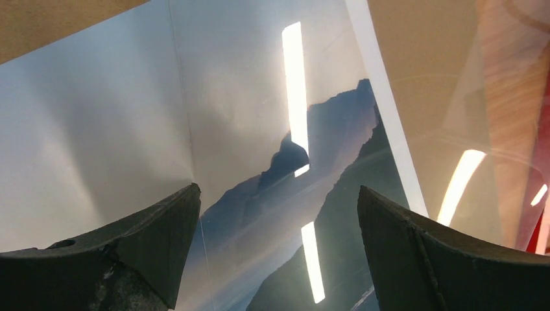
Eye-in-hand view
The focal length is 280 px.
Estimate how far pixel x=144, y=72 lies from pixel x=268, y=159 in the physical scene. 7.9 cm
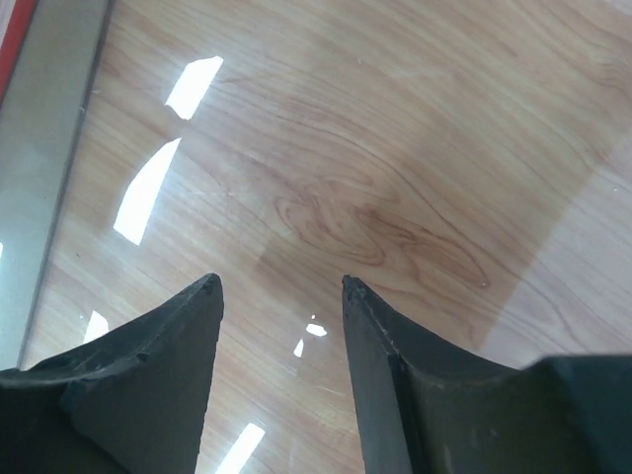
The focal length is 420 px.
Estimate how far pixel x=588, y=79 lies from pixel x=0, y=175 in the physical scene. 22.3 cm
